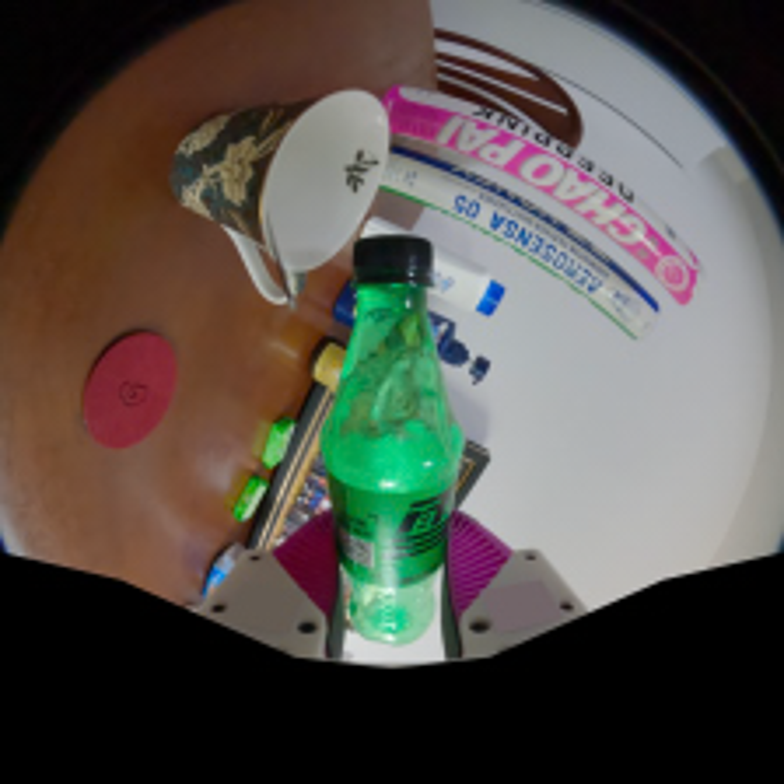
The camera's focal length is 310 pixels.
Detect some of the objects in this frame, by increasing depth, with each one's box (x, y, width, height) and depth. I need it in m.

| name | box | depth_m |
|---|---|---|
| floral ceramic mug | [172, 91, 220, 210] | 0.138 |
| white tube with blue cap | [360, 217, 144, 98] | 0.371 |

